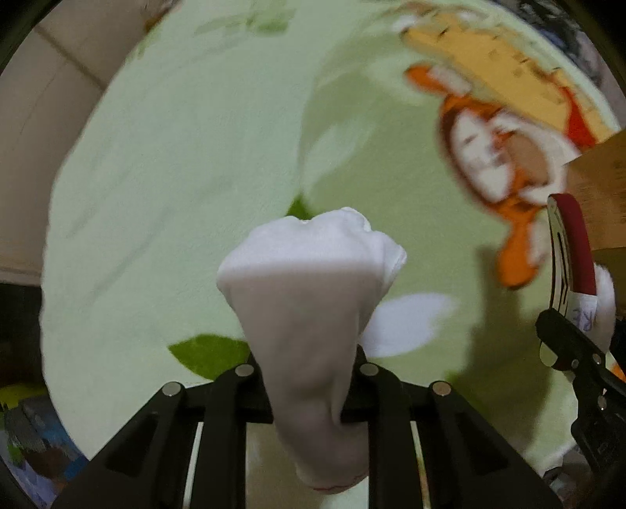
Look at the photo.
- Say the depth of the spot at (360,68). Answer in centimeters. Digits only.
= 17.9
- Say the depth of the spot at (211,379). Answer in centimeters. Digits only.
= 15.7
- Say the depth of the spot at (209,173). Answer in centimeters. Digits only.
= 17.8
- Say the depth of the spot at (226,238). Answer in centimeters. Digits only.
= 16.9
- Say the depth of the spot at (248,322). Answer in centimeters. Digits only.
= 8.3
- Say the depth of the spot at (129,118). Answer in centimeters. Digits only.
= 20.2
